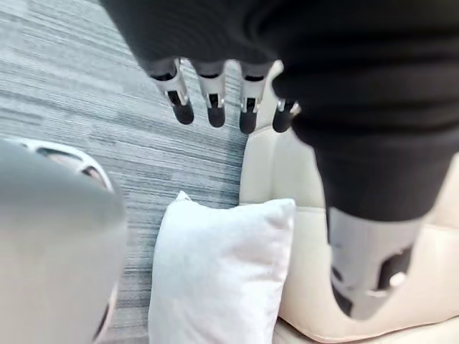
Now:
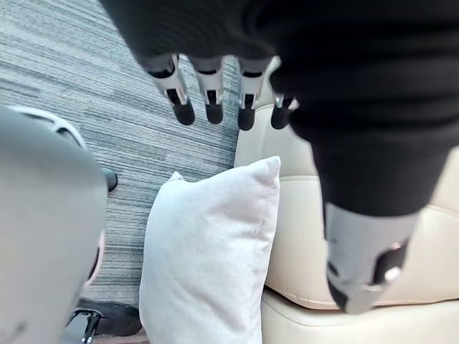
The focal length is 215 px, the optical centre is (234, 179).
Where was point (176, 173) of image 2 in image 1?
[182, 192]
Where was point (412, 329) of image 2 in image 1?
out of view
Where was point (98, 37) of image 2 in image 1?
[100, 59]
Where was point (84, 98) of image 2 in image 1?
[88, 123]
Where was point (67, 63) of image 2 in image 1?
[69, 88]
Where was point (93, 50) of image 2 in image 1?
[95, 73]
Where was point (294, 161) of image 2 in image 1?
[303, 192]
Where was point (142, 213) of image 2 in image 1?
[149, 235]
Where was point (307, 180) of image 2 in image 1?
[317, 214]
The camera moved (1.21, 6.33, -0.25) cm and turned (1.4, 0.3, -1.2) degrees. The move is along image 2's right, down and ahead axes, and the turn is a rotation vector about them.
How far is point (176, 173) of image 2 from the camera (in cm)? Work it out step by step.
Same point in image 1: (182, 192)
Lens distortion: small
Corrected for the turn = (182, 192) rotated by (-1.4, -0.3, 1.2) degrees = (180, 196)
Shift in y = 196 - 173 = 23 px
Pixels from centre = 196 - 179 = 17 px
Depth = (focal length × move down - pixels from centre × move ahead) / shift = (215 × 6.33 - 17 × (-0.25)) / 23 = (1360.95 - (-4.25)) / 23 = 1365.2 / 23 = 59.4 cm
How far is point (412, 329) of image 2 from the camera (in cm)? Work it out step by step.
Same point in image 1: out of view, so can't triangulate
Depth by eye ≈ 36.1 cm
